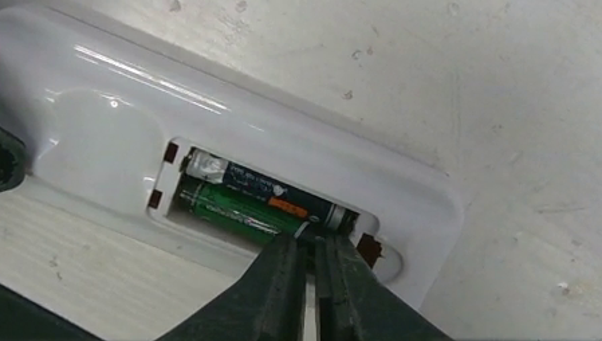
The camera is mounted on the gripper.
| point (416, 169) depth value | 151 mm |
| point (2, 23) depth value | 141 mm |
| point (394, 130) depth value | 159 mm |
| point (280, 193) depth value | 148 mm |
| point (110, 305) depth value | 187 mm |
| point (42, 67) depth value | 141 mm |
